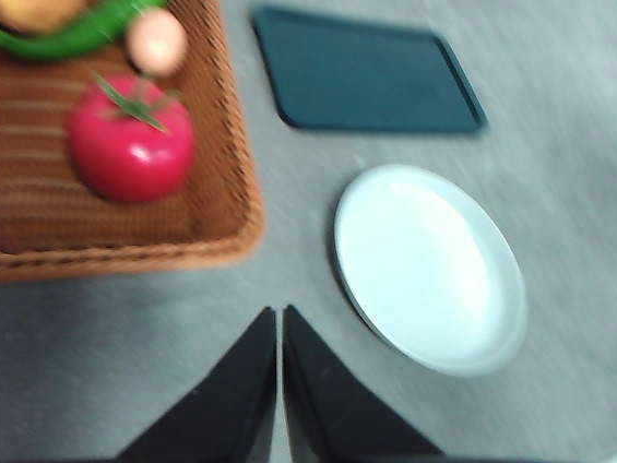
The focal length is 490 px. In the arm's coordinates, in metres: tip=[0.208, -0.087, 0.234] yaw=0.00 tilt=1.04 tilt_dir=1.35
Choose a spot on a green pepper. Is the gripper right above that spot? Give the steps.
Green pepper: pixel (86, 28)
Spot straight below the gripper: below the image
Offset right in the image ≈ -0.100 m
Offset up in the image ≈ 0.282 m
Image right, in the arm's axes = (cos(yaw), sin(yaw)) = (cos(0.00), sin(0.00)) = (1.000, 0.000)
Image up, in the arm's axes = (-sin(yaw), cos(yaw)) = (0.000, 1.000)
Move = offset right × image right + offset up × image up = -0.100 × (1.000, 0.000) + 0.282 × (0.000, 1.000) = (-0.100, 0.282) m
Goal = tip + move = (0.208, -0.087) + (-0.100, 0.282) = (0.108, 0.195) m
Length of the move = √((-0.100)² + 0.282²) = 0.299 m
Lined up (within 0.02 m)? 0.299 ≥ 0.02, so no
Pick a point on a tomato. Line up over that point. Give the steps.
Tomato: pixel (130, 146)
Spot straight below the gripper: below the image
Offset right in the image ≈ -0.049 m
Offset up in the image ≈ 0.153 m
Image right, in the arm's axes = (cos(yaw), sin(yaw)) = (cos(0.00), sin(0.00)) = (1.000, 0.000)
Image up, in the arm's axes = (-sin(yaw), cos(yaw)) = (0.000, 1.000)
Move = offset right × image right + offset up × image up = -0.049 × (1.000, 0.000) + 0.153 × (0.000, 1.000) = (-0.049, 0.153) m
Goal = tip + move = (0.208, -0.087) + (-0.049, 0.153) = (0.159, 0.066) m
Length of the move = √((-0.049)² + 0.153²) = 0.161 m
Lined up to begin with (within 0.02 m)? 0.161 ≥ 0.02, so no
